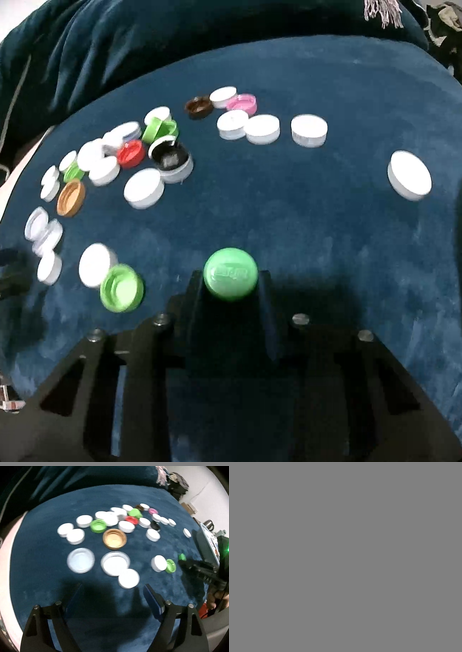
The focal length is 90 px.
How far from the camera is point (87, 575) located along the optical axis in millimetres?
128

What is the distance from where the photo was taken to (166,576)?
152 mm

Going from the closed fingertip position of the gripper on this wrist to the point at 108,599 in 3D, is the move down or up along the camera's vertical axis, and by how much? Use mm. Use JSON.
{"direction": "down", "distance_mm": 21}

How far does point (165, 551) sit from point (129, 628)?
0.175 meters

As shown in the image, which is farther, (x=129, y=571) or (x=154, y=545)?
(x=154, y=545)

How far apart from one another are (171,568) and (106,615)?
5.95 inches

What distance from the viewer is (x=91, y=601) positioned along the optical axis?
114mm

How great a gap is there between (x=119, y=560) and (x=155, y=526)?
134mm

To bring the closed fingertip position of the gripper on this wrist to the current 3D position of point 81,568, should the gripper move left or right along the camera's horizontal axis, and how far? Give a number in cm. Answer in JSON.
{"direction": "left", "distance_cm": 4.8}

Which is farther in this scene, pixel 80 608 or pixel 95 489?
pixel 95 489

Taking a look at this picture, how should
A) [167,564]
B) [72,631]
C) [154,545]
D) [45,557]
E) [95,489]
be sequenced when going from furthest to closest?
1. [95,489]
2. [154,545]
3. [167,564]
4. [45,557]
5. [72,631]

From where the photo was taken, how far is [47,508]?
18.0 centimetres

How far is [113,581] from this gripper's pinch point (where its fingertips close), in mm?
4

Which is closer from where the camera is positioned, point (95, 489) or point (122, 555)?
point (122, 555)

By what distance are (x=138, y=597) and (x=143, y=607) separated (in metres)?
0.019

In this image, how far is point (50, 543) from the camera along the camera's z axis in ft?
0.445

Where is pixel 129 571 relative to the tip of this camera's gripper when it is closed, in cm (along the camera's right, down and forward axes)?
(2.3, -1.9, 0.1)

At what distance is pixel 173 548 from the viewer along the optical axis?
0.190 m

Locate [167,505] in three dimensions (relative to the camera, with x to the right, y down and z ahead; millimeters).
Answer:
(278, -294, 330)

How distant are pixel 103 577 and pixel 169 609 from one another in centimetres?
10.0

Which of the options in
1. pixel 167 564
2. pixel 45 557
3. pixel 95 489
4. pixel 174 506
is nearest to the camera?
pixel 45 557

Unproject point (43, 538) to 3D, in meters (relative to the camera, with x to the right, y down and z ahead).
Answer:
(-0.149, -0.048, 0.137)

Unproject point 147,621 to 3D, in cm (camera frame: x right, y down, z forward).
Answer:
(5.6, 9.9, 11.3)

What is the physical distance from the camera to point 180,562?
0.172 meters

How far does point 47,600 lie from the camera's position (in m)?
0.098

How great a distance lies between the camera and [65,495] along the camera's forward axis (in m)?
0.221
